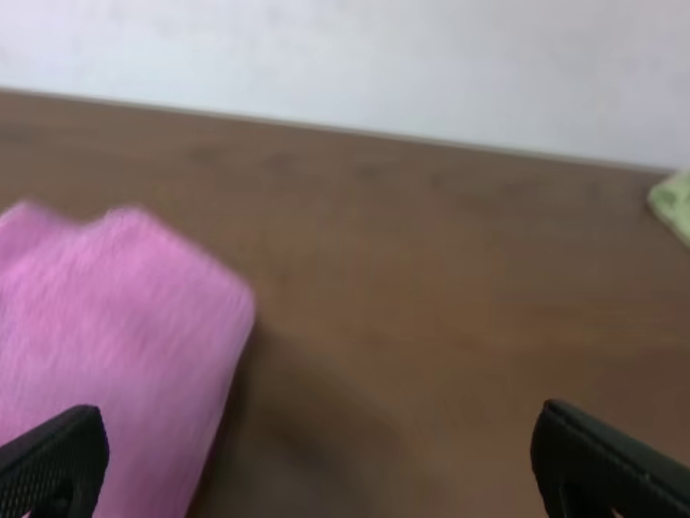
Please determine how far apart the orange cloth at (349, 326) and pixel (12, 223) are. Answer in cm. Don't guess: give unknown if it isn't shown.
unknown
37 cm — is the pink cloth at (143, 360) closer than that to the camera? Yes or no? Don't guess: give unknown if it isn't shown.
Yes.
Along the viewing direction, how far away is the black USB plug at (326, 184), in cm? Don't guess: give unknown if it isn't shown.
unknown
